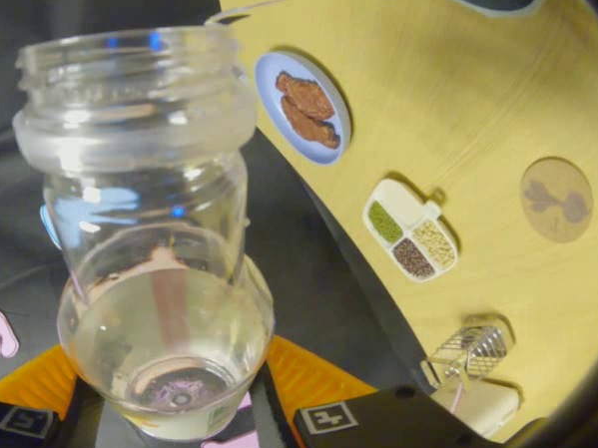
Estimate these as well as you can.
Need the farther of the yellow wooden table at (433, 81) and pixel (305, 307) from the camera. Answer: Pixel (305, 307), by depth.
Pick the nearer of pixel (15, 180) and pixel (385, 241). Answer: Pixel (385, 241) is closer to the camera.
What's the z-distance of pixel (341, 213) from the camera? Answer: The camera is 0.588 metres from pixel (341, 213).
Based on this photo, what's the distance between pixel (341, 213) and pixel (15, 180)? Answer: Around 1.002 metres.
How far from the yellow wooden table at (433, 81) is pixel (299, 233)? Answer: Roughly 0.532 metres in a straight line.
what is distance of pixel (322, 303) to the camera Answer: It's about 0.722 metres away.
